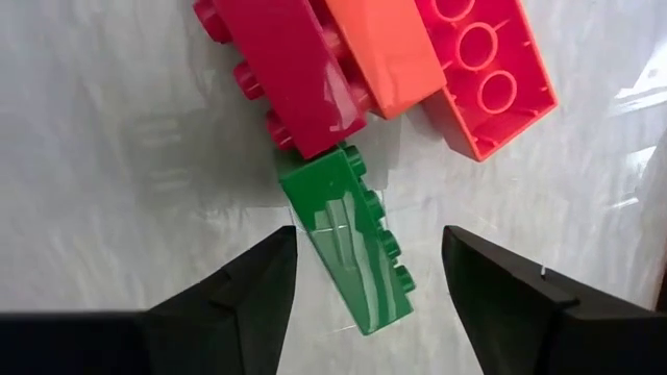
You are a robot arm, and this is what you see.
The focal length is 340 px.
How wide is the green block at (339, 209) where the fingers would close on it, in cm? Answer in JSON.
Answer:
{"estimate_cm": 2.3}
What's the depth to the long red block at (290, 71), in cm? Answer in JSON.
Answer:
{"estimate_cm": 8.1}
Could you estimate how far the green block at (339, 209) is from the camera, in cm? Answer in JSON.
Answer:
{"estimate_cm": 9.8}
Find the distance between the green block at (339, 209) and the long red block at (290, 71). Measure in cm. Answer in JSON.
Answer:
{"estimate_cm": 4.0}
